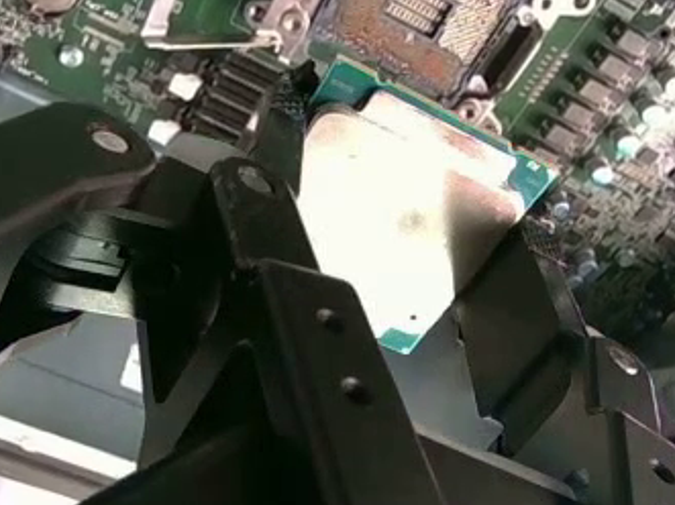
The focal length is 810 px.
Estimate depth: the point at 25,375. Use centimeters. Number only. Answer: 20.0
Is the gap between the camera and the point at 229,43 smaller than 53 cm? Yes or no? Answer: Yes.
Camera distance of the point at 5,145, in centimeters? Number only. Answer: 9.5
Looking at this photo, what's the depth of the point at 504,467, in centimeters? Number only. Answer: 9.2
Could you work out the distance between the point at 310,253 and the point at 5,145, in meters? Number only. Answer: 0.039
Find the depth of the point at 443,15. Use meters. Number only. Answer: 0.272
